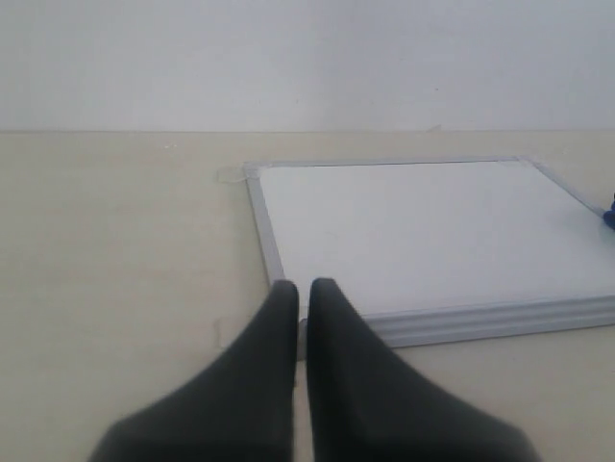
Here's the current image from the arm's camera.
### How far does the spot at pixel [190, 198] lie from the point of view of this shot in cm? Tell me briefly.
The estimated depth of the spot at pixel [190, 198] from the camera is 51.3 cm.

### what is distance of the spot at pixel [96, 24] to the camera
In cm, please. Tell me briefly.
Relative to the camera, the spot at pixel [96, 24] sits at a depth of 57.2 cm.

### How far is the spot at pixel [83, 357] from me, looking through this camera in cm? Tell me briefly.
The spot at pixel [83, 357] lies at roughly 33.3 cm from the camera.

